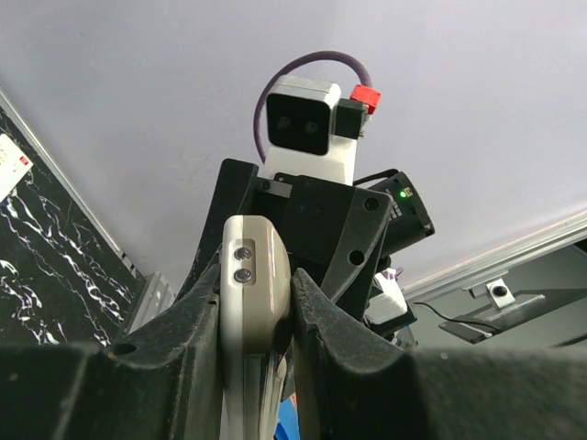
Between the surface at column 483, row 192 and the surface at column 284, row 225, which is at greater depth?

The surface at column 483, row 192.

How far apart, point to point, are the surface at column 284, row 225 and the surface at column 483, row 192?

0.697 meters.

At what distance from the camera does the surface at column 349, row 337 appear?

0.081 meters.

